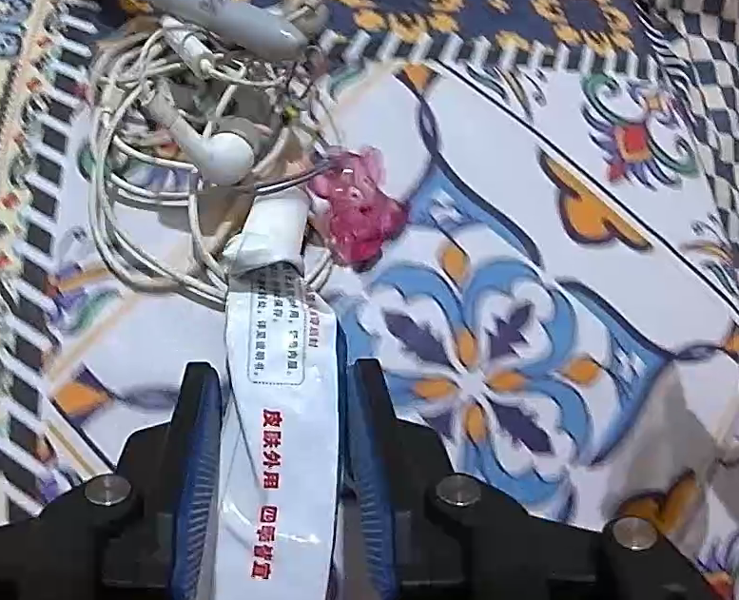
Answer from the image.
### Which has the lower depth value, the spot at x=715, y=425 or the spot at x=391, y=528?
The spot at x=391, y=528.

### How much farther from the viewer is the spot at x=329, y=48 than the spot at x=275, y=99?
Around 28 millimeters.

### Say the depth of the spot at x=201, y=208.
Around 138 millimeters.

